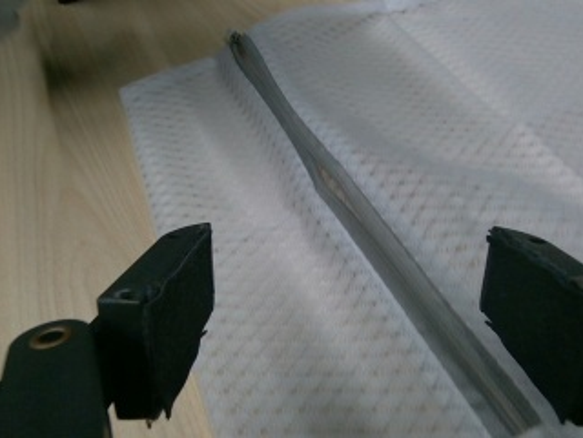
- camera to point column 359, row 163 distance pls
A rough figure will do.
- 17 cm
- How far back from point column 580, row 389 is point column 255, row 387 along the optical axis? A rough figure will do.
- 7 cm
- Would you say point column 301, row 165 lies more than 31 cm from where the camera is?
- Nope
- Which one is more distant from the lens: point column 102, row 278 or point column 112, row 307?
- Point column 102, row 278
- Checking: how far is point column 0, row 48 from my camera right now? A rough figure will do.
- 28 cm
